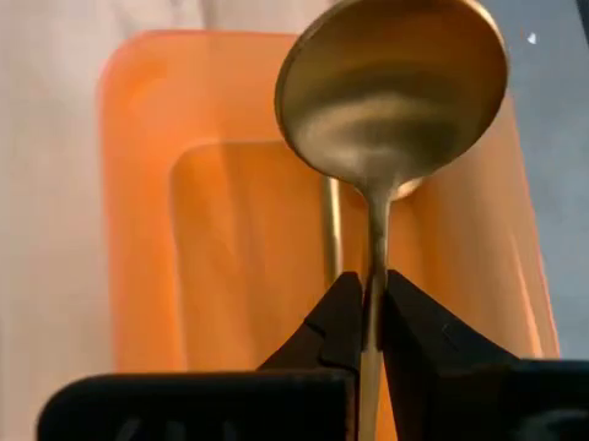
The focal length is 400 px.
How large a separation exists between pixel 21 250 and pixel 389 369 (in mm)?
148

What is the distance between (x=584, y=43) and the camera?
0.854 metres

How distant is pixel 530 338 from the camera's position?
0.419 ft

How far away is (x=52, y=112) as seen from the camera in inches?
6.68

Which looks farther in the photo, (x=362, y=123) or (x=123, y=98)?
(x=123, y=98)

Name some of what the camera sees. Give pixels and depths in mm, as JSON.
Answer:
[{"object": "orange tray", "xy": [141, 184], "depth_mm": 171}, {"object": "gold spoon", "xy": [392, 87], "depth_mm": 94}]

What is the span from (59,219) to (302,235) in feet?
0.316

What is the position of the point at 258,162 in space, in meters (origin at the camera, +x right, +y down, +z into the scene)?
(-0.016, -0.026, 0.179)

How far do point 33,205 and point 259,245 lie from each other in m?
0.088

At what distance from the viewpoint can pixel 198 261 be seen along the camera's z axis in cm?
16.8

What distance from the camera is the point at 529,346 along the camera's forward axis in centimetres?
12.8

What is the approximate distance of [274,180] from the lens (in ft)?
0.585

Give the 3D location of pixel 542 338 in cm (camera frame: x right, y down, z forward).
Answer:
(8.7, 4.1, 13.1)

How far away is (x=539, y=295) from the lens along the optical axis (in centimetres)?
13.3

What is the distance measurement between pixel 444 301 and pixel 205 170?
11.8 cm

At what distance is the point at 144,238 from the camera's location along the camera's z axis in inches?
6.60

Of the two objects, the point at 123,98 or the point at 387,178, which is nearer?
the point at 387,178

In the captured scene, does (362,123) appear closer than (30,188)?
Yes
